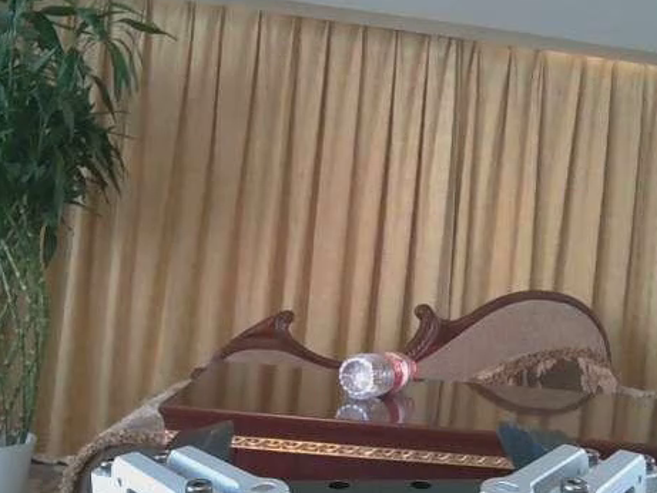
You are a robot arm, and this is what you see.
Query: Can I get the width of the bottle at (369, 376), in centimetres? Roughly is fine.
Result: 6 cm.
